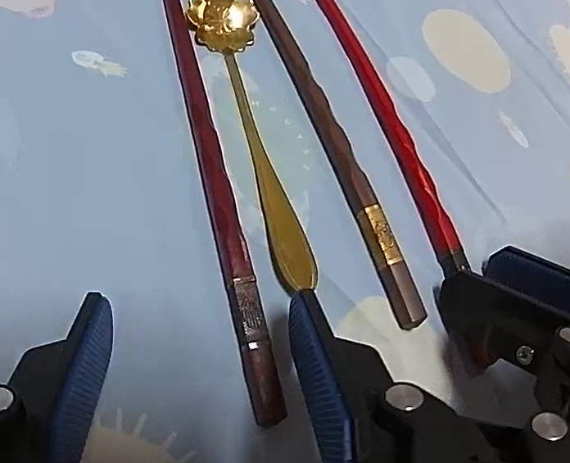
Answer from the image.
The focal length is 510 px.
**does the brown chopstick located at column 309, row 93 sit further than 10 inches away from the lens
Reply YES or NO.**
NO

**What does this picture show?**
It shows a few chopsticks and a gold spoon laid out on a pale blue cloth, with black gripper parts in the foreground.

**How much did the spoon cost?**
The photo doesn't show what the spoon cost, so I can't tell.

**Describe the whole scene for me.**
Three chopsticks in dark red, brown and bright red lie on a light blue patterned cloth, along with a gold spoon that has a flower-shaped bowl. Black gripper parts reach in from the bottom and right edges, and one covers part of the bright red chopstick.

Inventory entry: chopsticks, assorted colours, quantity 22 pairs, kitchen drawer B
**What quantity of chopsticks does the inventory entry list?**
The entry lists 22 pairs.

